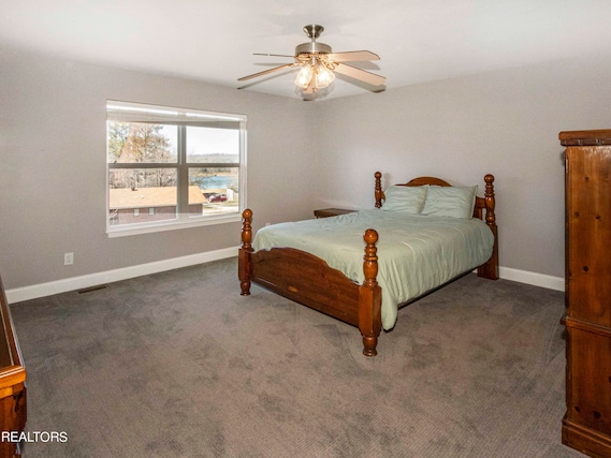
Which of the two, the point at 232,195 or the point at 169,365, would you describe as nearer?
the point at 169,365

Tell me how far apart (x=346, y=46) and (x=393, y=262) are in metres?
1.86

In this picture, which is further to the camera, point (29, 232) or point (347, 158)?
point (347, 158)

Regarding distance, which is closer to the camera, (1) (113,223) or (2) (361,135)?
(1) (113,223)

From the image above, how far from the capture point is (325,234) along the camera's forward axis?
327 centimetres

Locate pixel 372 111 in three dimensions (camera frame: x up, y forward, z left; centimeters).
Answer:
(163, 526, -92)

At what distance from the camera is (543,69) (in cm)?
371

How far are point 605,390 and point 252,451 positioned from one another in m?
1.53

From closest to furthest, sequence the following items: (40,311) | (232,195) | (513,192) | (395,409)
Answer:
(395,409)
(40,311)
(513,192)
(232,195)

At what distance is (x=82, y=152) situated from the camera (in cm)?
386

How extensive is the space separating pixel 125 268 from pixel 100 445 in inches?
110

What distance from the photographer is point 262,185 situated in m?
5.41

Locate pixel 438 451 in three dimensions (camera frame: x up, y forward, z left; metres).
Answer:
(-0.98, 1.68, -0.59)

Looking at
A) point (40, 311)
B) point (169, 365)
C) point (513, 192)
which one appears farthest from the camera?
point (513, 192)

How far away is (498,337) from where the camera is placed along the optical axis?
9.07ft

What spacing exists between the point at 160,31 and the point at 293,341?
2.52 m

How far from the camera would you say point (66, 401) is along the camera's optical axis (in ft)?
6.78

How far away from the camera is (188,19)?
2.68 m

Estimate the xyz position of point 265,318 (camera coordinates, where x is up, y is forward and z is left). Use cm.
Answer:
(-74, 318, 33)

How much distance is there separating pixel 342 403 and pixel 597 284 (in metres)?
1.32

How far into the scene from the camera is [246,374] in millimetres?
2320

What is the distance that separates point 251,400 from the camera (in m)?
2.07

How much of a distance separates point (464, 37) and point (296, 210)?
347 centimetres
